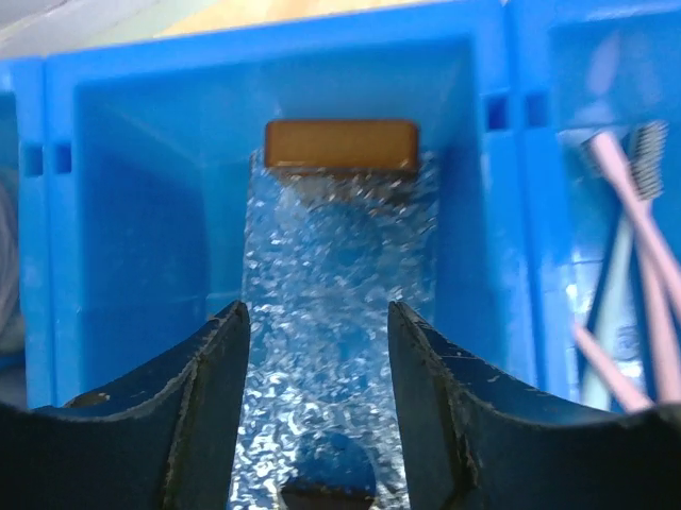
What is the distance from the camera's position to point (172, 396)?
2.95 inches

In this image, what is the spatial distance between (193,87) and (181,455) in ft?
0.422

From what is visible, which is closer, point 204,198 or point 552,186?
point 552,186

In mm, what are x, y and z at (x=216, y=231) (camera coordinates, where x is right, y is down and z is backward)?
(-70, -13, -254)

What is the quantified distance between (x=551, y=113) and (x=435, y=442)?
10.1cm

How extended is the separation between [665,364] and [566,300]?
0.133m

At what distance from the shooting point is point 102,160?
0.164m

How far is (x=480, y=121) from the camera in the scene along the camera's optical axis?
5.43 inches

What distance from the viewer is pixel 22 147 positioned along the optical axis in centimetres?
15.1

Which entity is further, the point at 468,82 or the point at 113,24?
the point at 113,24

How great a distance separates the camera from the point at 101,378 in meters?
0.157

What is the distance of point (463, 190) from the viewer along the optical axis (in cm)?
15.7

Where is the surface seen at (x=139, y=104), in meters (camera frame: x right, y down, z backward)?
(-0.075, -0.056, -0.168)

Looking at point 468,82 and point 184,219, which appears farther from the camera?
point 184,219

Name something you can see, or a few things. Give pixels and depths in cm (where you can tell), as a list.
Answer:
- brown block (342,145): 17.3 cm
- clear textured sheet (338,266)

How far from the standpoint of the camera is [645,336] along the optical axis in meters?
0.229

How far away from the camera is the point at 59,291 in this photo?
148mm

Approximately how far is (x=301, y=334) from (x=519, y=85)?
11.8 centimetres
